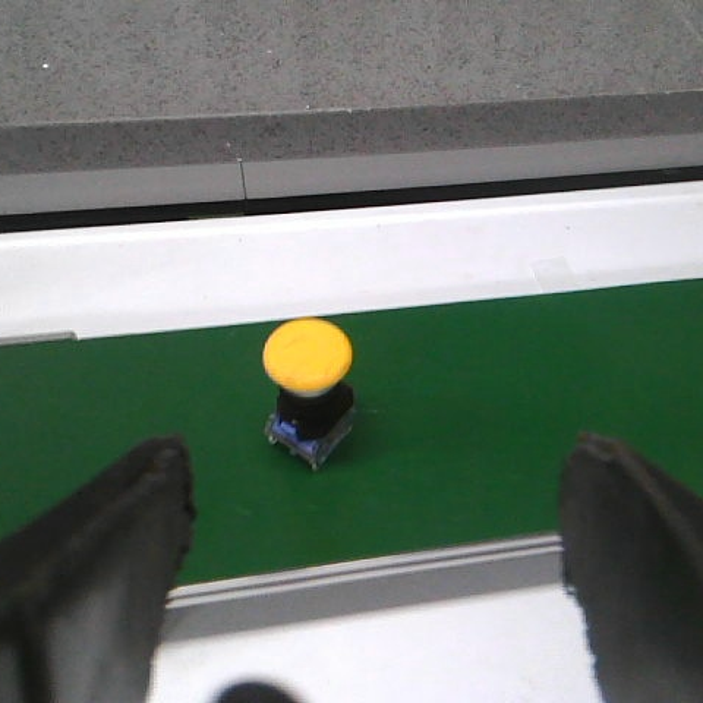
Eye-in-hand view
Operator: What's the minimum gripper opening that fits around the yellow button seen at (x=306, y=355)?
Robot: It measures about 3.7 centimetres.
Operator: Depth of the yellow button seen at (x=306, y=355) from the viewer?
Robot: I'd say 30.7 centimetres.
